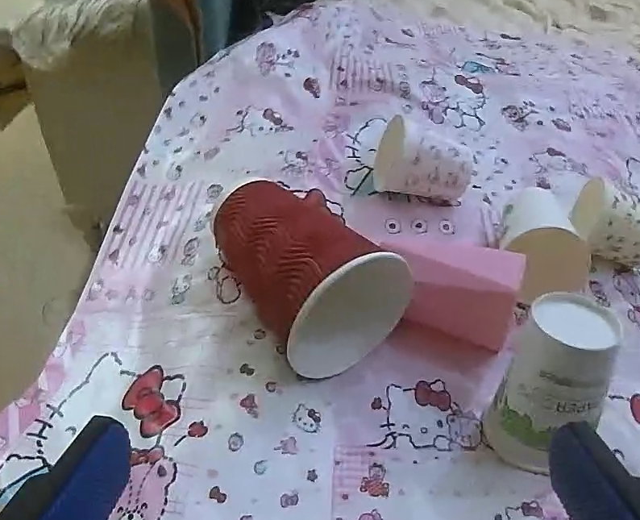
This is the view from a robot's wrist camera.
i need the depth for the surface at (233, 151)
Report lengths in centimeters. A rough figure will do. 47 centimeters or so.
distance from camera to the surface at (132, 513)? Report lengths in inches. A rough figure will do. It's 8 inches away.
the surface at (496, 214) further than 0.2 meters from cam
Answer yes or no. Yes.
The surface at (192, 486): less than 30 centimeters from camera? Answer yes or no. Yes.
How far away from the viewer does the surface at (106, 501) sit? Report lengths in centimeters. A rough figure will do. 9 centimeters, roughly.
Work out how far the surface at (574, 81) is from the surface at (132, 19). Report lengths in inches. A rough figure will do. Around 28 inches, point to point.
